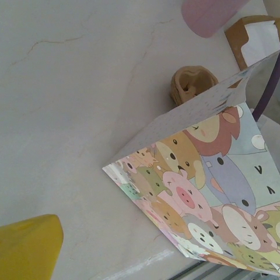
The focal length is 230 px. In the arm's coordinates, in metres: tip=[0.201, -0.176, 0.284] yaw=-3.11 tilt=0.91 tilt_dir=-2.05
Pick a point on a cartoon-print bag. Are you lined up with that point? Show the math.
Cartoon-print bag: pixel (214, 193)
Spot straight below the gripper: (67, 217)
Error right in the picture ~ 0.087 m
Error up in the picture ~ 0.021 m
Picture right, in the arm's axes = (cos(yaw), sin(yaw)) = (cos(-3.11), sin(-3.11)) = (-1.000, -0.032)
Picture up, in the arm's axes = (-sin(yaw), cos(yaw)) = (0.032, -1.000)
Move = error right * picture right + error up * picture up = 0.087 * (-1.000, -0.032) + 0.021 * (0.032, -1.000) = (-0.086, -0.024) m
New position = tip + move = (0.201, -0.176) + (-0.086, -0.024) = (0.115, -0.200) m
Length of the move = sqrt((-0.086)**2 + (-0.024)**2) = 0.089 m
Lined up (within 0.02 m)? 0.089 >= 0.02, so no
